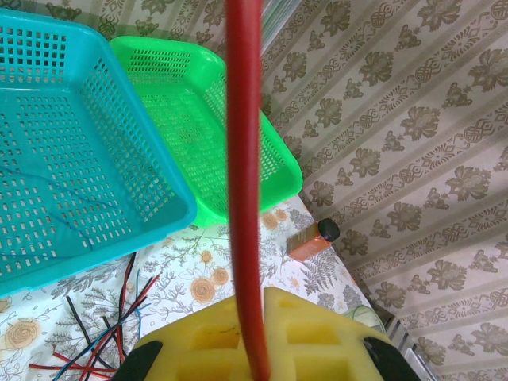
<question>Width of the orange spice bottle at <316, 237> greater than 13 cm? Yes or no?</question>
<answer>No.</answer>
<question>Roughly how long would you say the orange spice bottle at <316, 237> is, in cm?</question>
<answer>Around 11.0 cm.</answer>
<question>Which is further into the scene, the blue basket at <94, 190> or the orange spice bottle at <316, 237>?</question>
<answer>The orange spice bottle.</answer>
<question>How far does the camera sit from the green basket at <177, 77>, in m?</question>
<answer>Around 0.659 m.</answer>
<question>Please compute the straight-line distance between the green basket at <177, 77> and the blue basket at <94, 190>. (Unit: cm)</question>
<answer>Around 32.8 cm.</answer>
